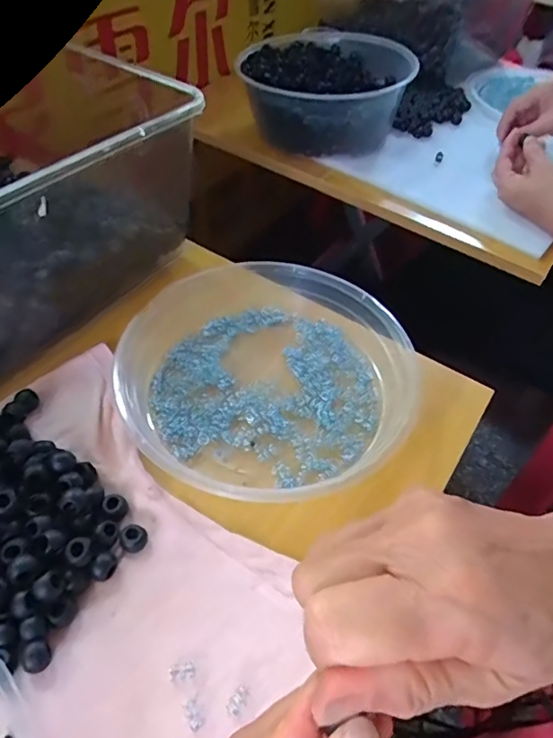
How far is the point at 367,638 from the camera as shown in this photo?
0.500 feet

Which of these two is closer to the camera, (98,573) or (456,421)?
(98,573)

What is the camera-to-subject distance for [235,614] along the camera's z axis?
283mm

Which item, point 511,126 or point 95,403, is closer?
point 95,403

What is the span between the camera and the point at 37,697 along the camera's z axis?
0.841 feet

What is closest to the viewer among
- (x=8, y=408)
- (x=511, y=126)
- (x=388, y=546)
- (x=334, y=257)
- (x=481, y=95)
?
(x=388, y=546)

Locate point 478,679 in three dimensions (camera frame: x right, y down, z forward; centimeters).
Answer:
(6.3, 9.6, 16.1)

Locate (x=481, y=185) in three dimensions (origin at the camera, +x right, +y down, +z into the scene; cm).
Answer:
(26.0, -23.2, 65.4)

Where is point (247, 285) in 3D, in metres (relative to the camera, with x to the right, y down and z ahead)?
(-0.027, -0.078, 0.482)

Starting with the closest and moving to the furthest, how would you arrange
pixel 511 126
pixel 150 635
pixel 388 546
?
pixel 388 546
pixel 150 635
pixel 511 126

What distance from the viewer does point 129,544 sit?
30.0cm

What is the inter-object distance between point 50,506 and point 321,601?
0.199m

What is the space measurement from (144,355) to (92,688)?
0.678 feet

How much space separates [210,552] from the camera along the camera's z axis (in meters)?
0.304

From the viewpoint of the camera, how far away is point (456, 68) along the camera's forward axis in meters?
0.832

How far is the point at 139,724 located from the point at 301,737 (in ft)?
0.429

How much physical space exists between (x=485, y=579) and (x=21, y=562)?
0.757 feet

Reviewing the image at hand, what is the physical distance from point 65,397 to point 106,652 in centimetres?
17.3

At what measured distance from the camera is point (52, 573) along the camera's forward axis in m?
0.272

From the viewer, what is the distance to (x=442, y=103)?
768 millimetres

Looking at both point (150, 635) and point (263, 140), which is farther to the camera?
point (263, 140)

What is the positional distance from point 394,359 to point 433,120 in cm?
52.4

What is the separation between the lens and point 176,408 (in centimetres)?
36.3
